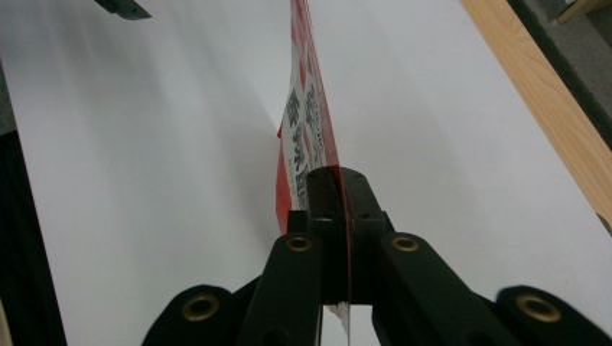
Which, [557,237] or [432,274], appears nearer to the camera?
[432,274]

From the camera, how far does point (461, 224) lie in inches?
11.99

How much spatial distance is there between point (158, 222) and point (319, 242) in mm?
247

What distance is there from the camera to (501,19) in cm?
40.7

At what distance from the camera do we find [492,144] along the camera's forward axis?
0.332 m

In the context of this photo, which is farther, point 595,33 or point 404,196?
point 595,33

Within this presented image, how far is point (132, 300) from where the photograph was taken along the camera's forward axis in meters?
0.259

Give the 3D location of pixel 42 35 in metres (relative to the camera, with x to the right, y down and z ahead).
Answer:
(-0.267, -0.140, 0.317)

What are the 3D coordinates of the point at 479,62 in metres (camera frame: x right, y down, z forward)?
(0.202, -0.127, 0.361)

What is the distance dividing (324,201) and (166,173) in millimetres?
241

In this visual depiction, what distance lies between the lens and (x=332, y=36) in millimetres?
352

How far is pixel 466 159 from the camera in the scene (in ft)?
1.065

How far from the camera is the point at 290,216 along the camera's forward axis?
0.094 metres

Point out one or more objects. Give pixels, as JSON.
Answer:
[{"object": "thin packet", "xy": [303, 136]}]

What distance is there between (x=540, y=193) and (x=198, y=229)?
0.343 meters

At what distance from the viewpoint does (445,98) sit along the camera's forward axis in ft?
1.124

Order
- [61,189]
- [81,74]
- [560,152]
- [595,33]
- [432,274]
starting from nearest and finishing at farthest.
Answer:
[432,274] < [61,189] < [81,74] < [560,152] < [595,33]

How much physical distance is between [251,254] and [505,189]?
262 millimetres
